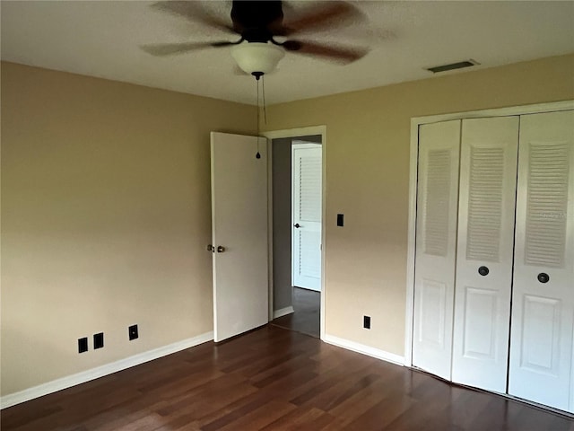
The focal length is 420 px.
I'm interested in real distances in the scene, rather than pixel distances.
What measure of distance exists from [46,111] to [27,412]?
6.52 ft

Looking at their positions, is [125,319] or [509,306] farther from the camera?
[125,319]

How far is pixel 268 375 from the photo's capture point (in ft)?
10.8

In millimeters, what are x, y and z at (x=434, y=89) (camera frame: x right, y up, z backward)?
(1110, 948, -3193)

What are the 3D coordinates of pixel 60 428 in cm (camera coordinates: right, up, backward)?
(-138, -129, -258)

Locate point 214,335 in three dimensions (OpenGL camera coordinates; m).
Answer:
(-0.67, -1.11, -3.93)

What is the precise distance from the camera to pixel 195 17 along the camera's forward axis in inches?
78.8

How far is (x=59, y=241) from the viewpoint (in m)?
3.00

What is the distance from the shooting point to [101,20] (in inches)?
80.5

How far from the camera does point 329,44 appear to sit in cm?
241

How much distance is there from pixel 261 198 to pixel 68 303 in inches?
77.1

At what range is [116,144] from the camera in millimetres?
3279

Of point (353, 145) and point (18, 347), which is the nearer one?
point (18, 347)

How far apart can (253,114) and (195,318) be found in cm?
209

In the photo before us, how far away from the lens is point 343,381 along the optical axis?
3.20m

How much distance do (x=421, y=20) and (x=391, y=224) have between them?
1751 mm

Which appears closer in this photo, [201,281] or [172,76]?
[172,76]

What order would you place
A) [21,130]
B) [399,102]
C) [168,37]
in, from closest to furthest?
1. [168,37]
2. [21,130]
3. [399,102]

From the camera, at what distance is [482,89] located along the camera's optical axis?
2.97m

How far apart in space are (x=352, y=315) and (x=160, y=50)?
2623 mm

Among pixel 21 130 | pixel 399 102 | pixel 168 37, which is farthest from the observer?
pixel 399 102

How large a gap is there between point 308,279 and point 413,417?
329 cm

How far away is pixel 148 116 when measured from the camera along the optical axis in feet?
11.4
